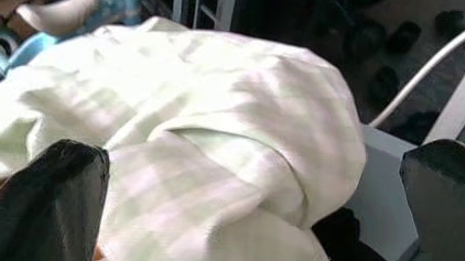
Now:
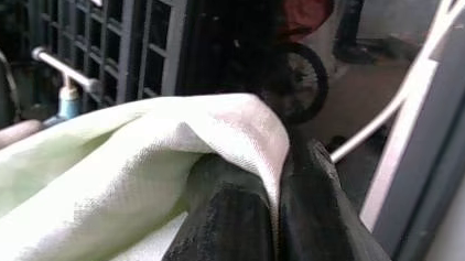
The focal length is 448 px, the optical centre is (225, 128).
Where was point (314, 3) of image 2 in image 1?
out of view
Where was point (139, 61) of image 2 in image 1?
out of view
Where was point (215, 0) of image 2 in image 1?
out of view
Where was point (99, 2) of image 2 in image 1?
out of view
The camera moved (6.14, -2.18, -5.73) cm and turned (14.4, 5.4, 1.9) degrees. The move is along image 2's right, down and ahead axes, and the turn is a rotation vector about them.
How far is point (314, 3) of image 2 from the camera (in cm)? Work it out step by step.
In image 1: out of view, so can't triangulate
Depth ~ 92.1 cm
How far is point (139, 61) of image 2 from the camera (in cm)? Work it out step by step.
In image 1: out of view, so can't triangulate
Depth ~ 127.5 cm
